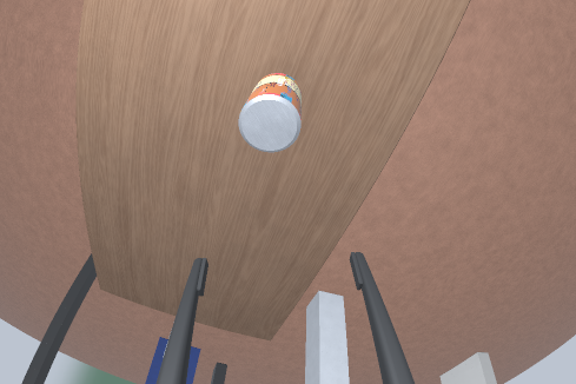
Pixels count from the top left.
In gripper-forward terms, how far away is the can from the tips?
[A] 0.188 metres
[B] 0.790 metres
[C] 0.385 metres
[D] 0.092 metres

[A]

Compute the lateral displacement of the can from the center of the fingertips.

left 0.001 metres

side-to-side offset of pixel (226,6) from fingertips
[A] right 0.059 metres
[B] left 0.059 metres

[B]

From where this photo was taken, how far away is pixel (226,6)?
[A] 0.198 metres
[B] 0.812 metres
[C] 0.317 metres
[D] 0.507 metres

[C]

